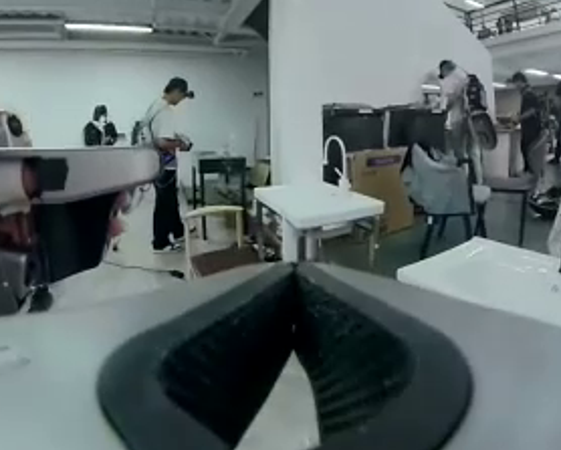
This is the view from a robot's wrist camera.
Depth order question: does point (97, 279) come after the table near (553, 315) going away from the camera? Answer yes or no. Yes.
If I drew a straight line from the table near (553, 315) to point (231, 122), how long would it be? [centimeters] 475.3
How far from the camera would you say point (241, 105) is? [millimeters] 4695
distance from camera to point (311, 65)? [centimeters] 186.2
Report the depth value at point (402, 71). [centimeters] 299.6
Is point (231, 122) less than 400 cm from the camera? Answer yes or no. No.
